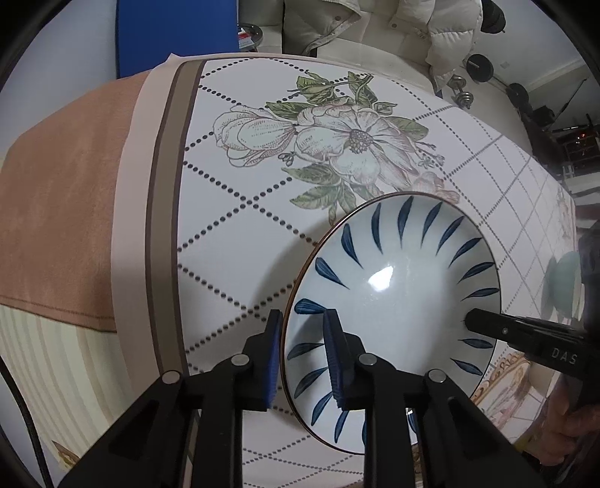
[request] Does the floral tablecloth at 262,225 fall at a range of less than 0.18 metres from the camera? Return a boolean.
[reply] True
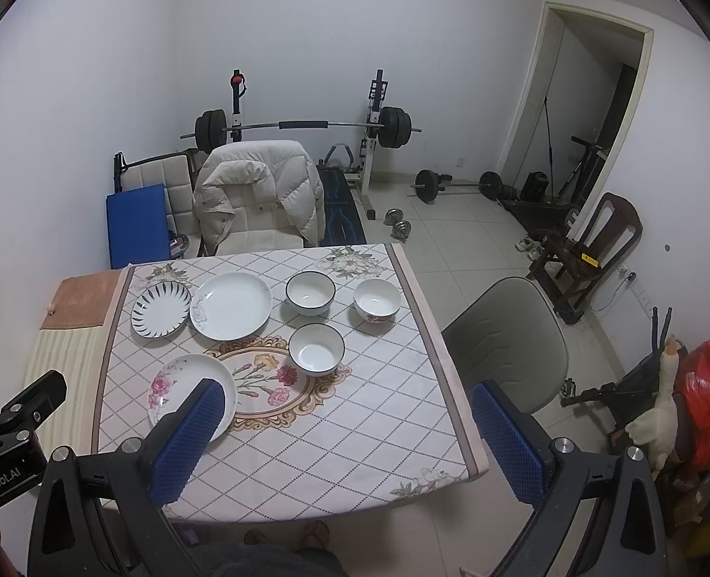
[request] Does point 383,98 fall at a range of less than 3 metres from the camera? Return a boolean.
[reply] True
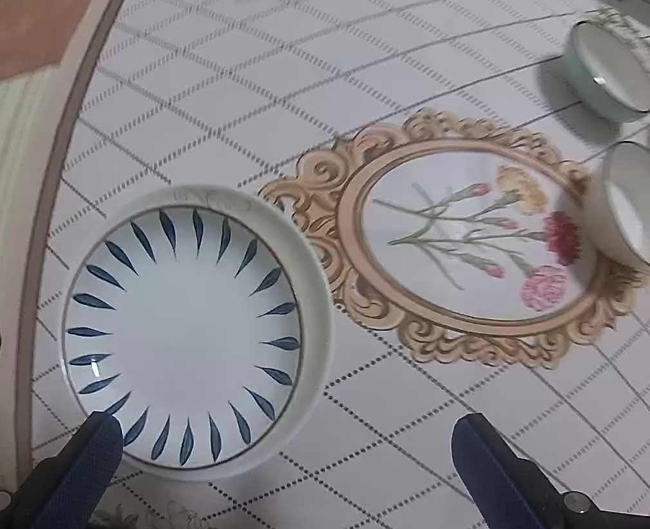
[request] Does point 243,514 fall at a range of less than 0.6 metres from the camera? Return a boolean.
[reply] True
